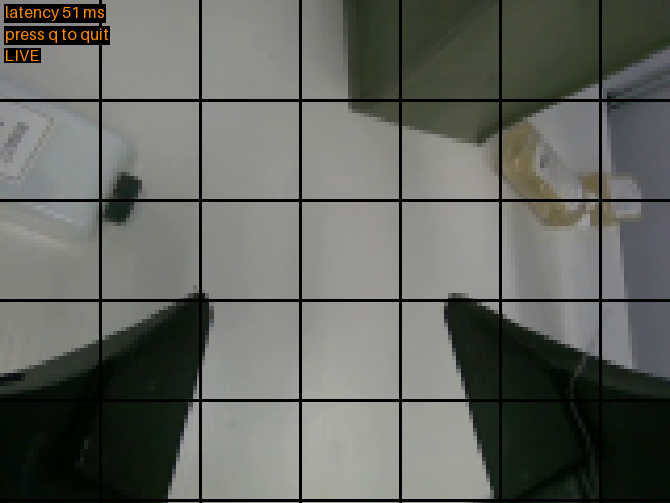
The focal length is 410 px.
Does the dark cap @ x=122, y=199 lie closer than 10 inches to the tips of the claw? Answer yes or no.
Yes.
